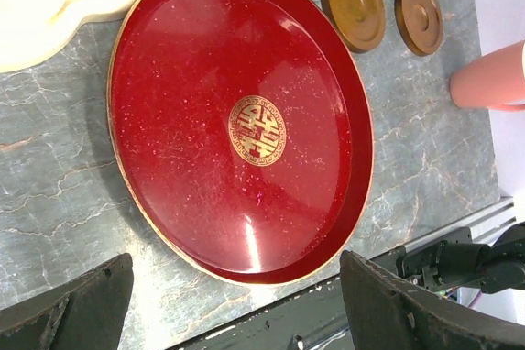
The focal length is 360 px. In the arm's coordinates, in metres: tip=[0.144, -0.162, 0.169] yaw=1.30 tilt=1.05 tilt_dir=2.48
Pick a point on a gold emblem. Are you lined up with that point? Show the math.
Gold emblem: pixel (256, 122)
Spot straight below the gripper: (123, 252)
Error right in the picture ≈ 0.125 m
Error up in the picture ≈ 0.126 m
Picture right, in the arm's axes = (cos(yaw), sin(yaw)) = (cos(1.30), sin(1.30)) = (0.267, 0.964)
Picture up, in the arm's axes = (-sin(yaw), cos(yaw)) = (-0.964, 0.267)
Move = error right · picture right + error up · picture up = 0.125 · (0.267, 0.964) + 0.126 · (-0.964, 0.267) = (-0.088, 0.154) m
Goal = tip + move = (0.144, -0.162) + (-0.088, 0.154) = (0.056, -0.008) m
Length of the move = √((-0.088)² + 0.154²) = 0.177 m
Lined up (within 0.02 m)? 0.177 ≥ 0.02, so no
